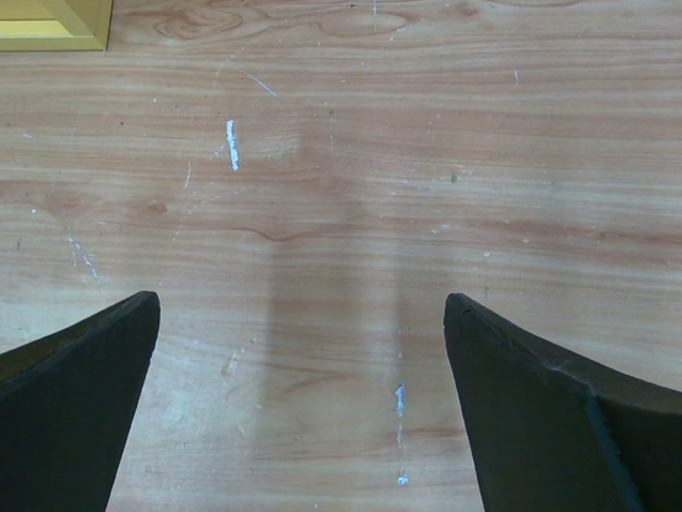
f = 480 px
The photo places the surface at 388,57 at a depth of 0.238 m.
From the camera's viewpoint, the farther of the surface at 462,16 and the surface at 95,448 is the surface at 462,16.
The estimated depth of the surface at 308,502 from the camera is 0.207 m.
